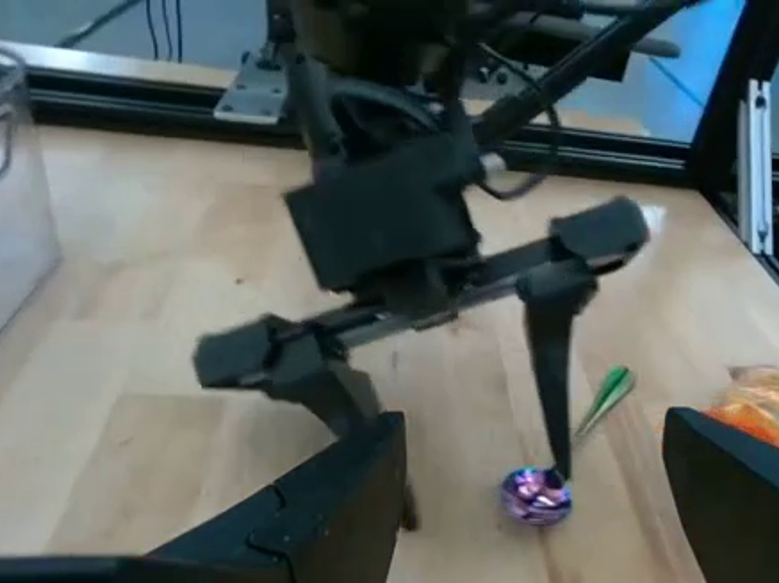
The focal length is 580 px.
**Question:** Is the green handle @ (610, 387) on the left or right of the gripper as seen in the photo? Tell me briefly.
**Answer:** Right, judging by the image.

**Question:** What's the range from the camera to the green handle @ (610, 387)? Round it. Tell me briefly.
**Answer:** Roughly 32 centimetres from the viewpoint.

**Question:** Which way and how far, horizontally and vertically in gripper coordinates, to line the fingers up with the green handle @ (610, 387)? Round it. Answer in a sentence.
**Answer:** You'd move 6 centimetres to the right and 9 centimetres down.

